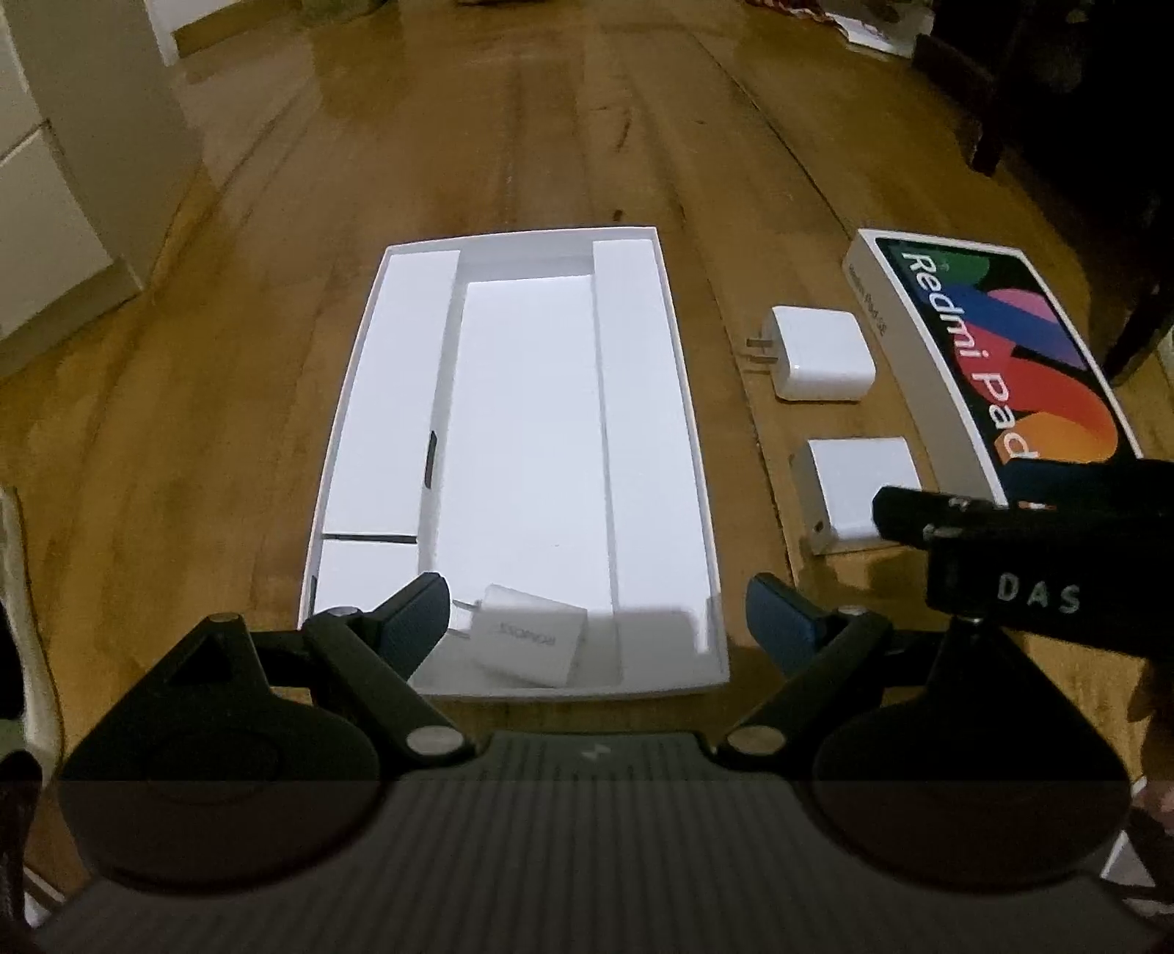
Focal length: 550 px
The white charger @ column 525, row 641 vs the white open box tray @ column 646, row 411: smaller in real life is the white charger.
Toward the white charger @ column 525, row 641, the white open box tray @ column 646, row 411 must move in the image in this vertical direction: down.
